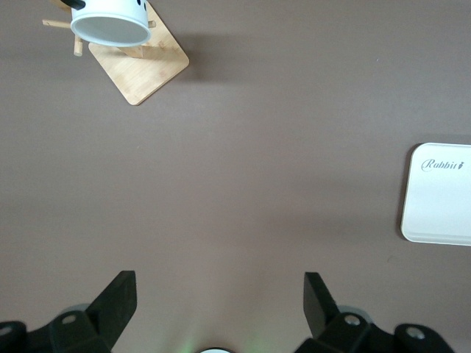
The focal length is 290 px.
1. Give the horizontal offset in the image from the fingertips to the cup at (111, 26).
A: left by 6 in B: right by 6 in
A
2. Distance of the cup at (111, 26) from the lens?
A: 14 in B: 7 in
A
